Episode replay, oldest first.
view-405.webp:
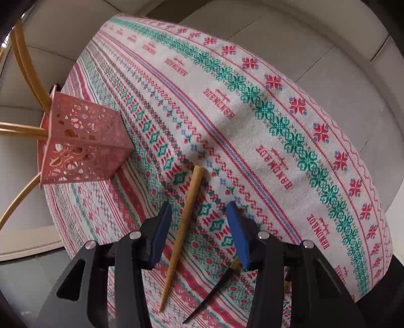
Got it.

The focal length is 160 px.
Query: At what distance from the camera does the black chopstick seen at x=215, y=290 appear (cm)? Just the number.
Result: 12.3
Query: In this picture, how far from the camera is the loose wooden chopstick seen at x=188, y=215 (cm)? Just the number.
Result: 13.1
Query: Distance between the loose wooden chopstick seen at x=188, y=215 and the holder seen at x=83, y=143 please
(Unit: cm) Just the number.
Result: 10.9
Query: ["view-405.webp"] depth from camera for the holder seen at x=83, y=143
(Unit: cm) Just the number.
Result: 10.1
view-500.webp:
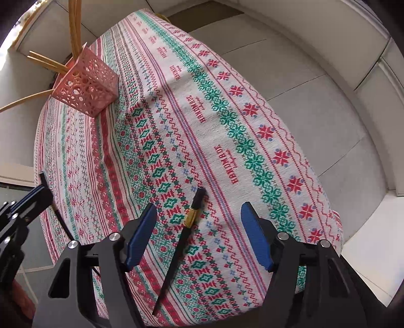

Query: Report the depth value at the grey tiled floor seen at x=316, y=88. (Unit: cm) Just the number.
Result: 39.9
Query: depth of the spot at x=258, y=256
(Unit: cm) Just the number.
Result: 7.3
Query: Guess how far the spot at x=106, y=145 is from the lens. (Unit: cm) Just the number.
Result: 19.0
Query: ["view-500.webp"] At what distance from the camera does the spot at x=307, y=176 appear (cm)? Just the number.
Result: 11.8
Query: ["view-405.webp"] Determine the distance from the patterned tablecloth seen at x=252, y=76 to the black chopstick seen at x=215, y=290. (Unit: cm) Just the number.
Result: 20.7
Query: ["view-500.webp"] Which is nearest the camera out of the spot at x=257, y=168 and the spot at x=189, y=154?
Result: spot at x=257, y=168
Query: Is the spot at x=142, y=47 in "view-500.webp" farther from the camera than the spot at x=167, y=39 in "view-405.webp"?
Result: Yep.
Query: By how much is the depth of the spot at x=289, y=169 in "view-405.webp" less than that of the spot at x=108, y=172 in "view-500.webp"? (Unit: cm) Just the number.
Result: 8.3
